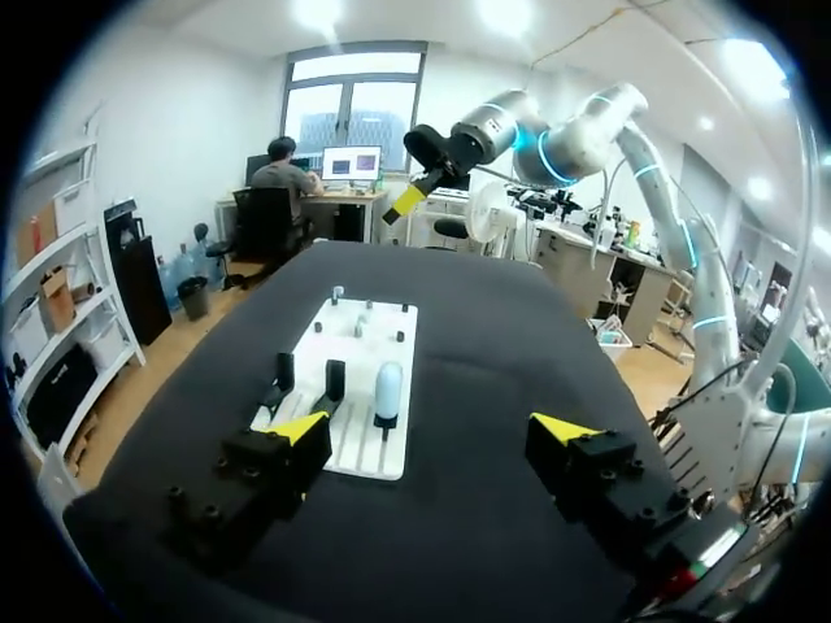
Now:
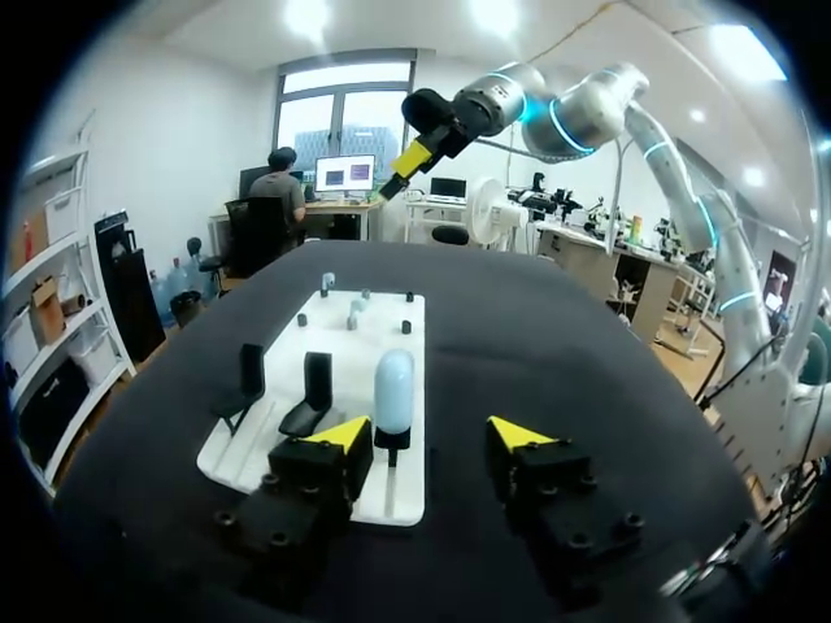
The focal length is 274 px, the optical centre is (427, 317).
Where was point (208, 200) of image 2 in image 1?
[214, 186]
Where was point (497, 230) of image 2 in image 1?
[495, 230]
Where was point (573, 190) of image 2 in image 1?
[573, 192]
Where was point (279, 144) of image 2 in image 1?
[286, 131]
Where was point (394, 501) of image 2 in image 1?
[384, 463]
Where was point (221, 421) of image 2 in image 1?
[262, 408]
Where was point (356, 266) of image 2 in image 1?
[362, 276]
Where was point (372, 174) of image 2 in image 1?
[377, 165]
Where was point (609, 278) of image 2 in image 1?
[604, 279]
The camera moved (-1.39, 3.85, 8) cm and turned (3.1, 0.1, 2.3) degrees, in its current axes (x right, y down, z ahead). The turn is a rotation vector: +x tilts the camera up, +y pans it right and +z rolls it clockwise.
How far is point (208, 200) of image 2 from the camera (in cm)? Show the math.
Match in image 1: (214, 186)
Lens distortion: too large to triangulate
Depth by eye ~ 184.9 cm
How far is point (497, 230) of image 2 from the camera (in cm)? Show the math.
Match in image 1: (495, 230)
Lens distortion: small
With the camera's turn undone = (495, 230) rotated by (-3.1, -0.1, -2.3) degrees = (490, 244)
Shift in y = 244 - 230 = 14 px
Pixels from centre = 244 - 317 = -73 px
Depth = (focal length * move down - pixels from centre * move ahead) / shift = (274 * 3.85 - (-73) * 8) / 14 = (1054.9 - (-584)) / 14 = 1638.9 / 14 = 117.1 cm
